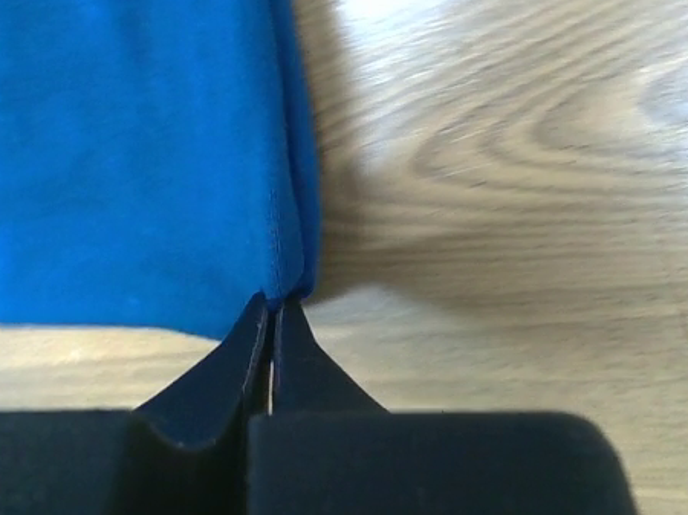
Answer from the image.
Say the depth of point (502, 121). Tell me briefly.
The depth is 12.6 cm.

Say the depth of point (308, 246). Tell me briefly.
The depth is 15.3 cm.

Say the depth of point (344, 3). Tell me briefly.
The depth is 12.7 cm.

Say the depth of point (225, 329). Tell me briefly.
The depth is 17.6 cm.

